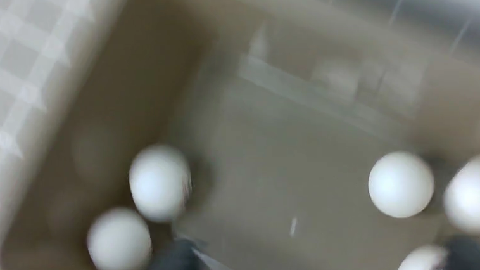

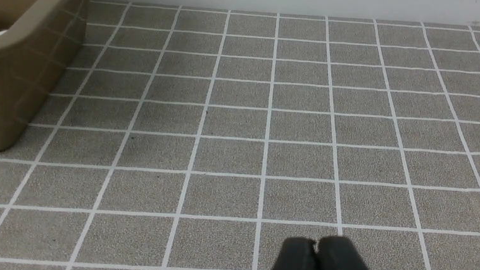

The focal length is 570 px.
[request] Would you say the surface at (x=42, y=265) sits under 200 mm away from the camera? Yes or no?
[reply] No
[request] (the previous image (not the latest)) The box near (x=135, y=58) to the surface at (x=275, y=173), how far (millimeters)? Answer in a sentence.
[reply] In the real scene, the box near (x=135, y=58) and the surface at (x=275, y=173) are separated by 120 mm, point to point.
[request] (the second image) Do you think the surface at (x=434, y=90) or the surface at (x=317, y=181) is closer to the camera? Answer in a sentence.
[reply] Of the surface at (x=434, y=90) and the surface at (x=317, y=181), the one in front from the camera's view is the surface at (x=317, y=181).
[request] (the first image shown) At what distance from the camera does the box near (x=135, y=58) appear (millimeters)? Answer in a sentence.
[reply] By my estimate, the box near (x=135, y=58) is 377 mm from the camera.
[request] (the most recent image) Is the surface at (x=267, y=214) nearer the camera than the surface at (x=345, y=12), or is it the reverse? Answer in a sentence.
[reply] Of the surface at (x=267, y=214) and the surface at (x=345, y=12), the one in front from the camera's view is the surface at (x=267, y=214).
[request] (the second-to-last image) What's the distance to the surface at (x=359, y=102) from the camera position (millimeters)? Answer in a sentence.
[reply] The surface at (x=359, y=102) is at a depth of 384 mm.
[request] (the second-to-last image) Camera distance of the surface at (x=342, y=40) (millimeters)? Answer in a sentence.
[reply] The surface at (x=342, y=40) is at a depth of 312 mm.
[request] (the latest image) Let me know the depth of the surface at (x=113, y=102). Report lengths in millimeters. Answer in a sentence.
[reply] The z-distance from the camera to the surface at (x=113, y=102) is 448 mm.
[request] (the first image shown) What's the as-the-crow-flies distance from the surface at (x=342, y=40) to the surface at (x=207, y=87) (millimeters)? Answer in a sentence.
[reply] From the surface at (x=342, y=40) to the surface at (x=207, y=87) it is 136 mm.
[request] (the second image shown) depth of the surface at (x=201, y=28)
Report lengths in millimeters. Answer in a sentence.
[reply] Looking through the camera, the surface at (x=201, y=28) is about 548 mm away.
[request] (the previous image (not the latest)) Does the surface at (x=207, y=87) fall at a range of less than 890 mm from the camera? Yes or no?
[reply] Yes
